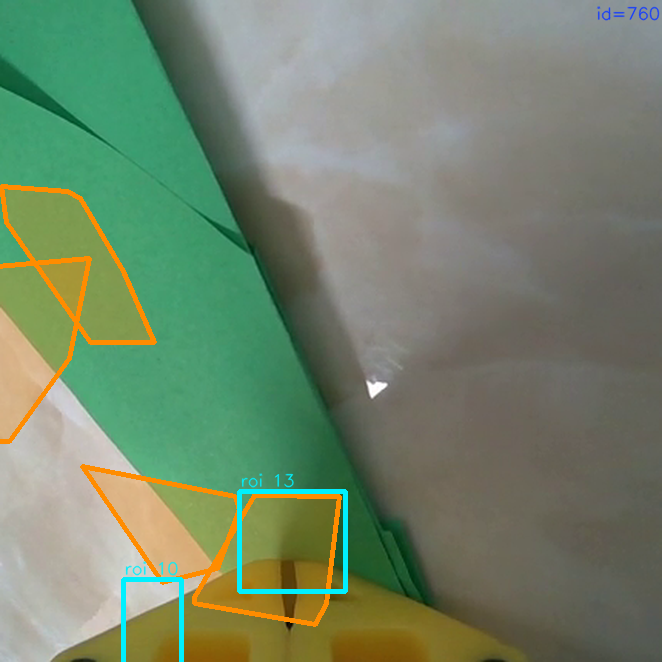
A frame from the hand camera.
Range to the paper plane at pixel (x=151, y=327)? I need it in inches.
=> 3.5
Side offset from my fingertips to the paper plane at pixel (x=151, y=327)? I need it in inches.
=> left by 0.8
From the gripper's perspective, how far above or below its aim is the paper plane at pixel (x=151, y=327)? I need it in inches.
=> up by 1.5
